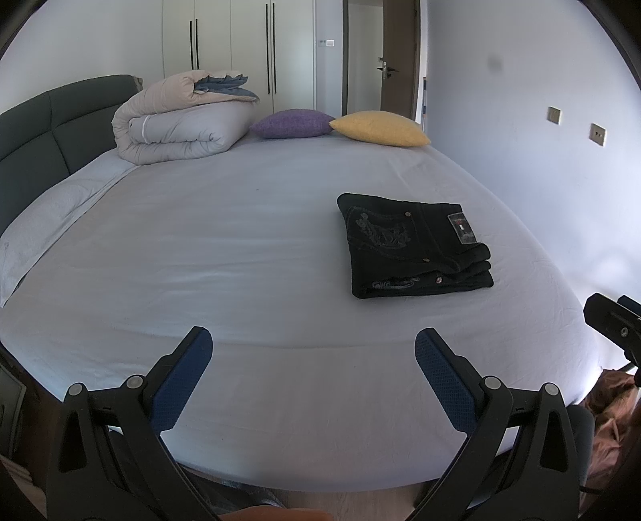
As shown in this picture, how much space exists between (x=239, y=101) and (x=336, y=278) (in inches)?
37.23

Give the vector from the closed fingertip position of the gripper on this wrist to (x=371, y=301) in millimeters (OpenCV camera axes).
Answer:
(76, 16, 202)

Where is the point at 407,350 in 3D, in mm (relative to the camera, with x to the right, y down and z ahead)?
(110, 104, 272)

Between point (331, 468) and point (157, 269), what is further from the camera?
point (157, 269)

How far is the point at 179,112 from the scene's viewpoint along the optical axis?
714 mm

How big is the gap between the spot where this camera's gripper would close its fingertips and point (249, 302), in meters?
0.23

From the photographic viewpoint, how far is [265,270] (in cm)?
38.0

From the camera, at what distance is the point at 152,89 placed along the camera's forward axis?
634 millimetres

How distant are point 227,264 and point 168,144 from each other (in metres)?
0.79

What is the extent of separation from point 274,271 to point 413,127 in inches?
35.85

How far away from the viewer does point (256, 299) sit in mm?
338

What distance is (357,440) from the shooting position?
197mm

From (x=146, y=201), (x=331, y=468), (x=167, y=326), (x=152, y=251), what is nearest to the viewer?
(x=331, y=468)

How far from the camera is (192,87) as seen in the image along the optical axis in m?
0.67

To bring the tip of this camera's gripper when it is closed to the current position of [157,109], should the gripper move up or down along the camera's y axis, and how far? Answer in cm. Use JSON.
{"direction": "up", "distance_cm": 66.1}

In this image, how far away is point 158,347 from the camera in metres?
0.27

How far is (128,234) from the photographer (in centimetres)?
47.0

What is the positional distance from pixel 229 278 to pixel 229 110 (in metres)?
0.79

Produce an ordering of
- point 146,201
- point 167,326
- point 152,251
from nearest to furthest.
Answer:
1. point 167,326
2. point 152,251
3. point 146,201

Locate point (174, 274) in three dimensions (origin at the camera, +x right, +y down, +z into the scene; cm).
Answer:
(-24.6, 1.6, 37.4)

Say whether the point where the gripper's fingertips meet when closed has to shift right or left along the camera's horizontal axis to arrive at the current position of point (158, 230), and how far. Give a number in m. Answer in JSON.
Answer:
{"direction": "left", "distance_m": 0.361}

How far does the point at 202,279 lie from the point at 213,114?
73.1 centimetres

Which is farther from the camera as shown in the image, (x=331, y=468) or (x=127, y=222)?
(x=127, y=222)

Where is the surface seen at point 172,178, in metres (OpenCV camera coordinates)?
(-0.487, -0.293, 0.691)

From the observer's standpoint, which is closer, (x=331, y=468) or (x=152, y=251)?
(x=331, y=468)

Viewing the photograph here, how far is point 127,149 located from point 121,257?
0.81m

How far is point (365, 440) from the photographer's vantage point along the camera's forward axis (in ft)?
0.64
